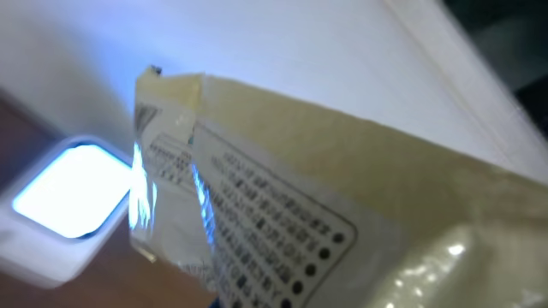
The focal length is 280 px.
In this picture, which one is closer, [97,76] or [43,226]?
[43,226]

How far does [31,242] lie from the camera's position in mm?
244

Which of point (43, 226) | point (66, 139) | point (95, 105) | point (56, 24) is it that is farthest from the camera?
point (66, 139)

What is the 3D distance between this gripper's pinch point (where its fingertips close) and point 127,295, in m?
0.308

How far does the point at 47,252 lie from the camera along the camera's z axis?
249mm

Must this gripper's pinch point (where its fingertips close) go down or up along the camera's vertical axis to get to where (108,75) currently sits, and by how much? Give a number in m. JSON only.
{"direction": "up", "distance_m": 0.117}

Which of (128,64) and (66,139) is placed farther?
(66,139)

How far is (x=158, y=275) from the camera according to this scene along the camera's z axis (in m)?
0.352

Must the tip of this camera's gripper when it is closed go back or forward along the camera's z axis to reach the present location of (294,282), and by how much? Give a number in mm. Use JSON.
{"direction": "back", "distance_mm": 37}

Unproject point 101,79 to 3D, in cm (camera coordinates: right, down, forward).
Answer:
(-18.4, -7.9, 29.8)

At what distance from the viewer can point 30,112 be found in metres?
0.349

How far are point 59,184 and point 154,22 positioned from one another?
0.179 meters

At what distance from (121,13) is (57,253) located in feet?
0.743

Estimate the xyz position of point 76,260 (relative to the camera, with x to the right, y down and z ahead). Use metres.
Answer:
(-0.182, 0.101, 0.257)

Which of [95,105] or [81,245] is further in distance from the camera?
[95,105]

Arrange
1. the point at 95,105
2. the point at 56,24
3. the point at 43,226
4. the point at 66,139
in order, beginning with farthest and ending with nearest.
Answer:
the point at 66,139, the point at 95,105, the point at 56,24, the point at 43,226

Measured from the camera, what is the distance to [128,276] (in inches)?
12.96

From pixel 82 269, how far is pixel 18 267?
0.178ft

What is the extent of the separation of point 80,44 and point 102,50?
0.080ft

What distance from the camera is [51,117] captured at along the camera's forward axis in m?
0.352

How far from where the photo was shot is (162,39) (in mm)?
258

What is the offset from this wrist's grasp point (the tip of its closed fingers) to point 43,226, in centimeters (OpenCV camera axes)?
(-20.5, 3.1, 15.3)

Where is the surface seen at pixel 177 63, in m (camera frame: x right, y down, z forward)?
(-0.093, -0.089, 0.275)

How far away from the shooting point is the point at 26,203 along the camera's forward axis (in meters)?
0.246

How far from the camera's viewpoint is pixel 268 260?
0.202 feet

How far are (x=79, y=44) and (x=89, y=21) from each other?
0.032 meters

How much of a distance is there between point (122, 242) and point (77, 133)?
0.152 meters
